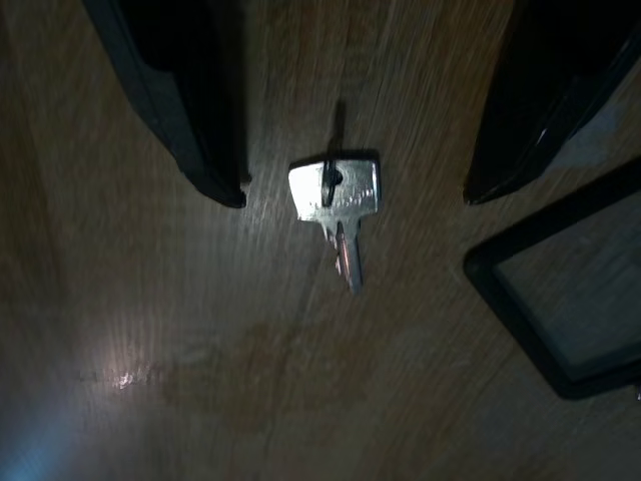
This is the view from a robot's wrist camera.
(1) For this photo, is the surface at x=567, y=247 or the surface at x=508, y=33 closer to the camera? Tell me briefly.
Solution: The surface at x=508, y=33, it seems.
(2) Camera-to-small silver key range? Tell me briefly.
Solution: 0.116 metres.
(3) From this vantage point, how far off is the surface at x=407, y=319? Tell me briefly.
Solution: 0.148 metres or so.
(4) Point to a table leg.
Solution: I don't see the table leg anywhere in the frame.
